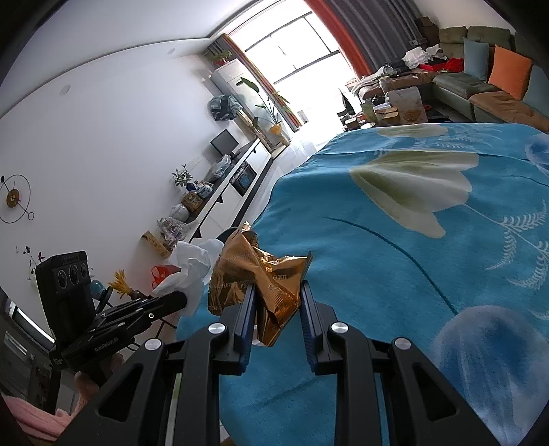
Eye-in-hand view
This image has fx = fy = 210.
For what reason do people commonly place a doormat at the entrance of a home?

A doormat allows people to wipe dirt and moisture from their shoes before entering.

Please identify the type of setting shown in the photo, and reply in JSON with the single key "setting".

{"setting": "indoor living space"}

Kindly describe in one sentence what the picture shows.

A black gripper is near a crumpled, shiny gold item above a blue patterned cloth, with a furnished room in the background.

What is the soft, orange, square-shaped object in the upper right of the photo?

A cushion

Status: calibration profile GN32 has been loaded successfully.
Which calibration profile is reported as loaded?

GN32

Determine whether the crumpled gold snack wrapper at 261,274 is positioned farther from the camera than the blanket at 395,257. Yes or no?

No.

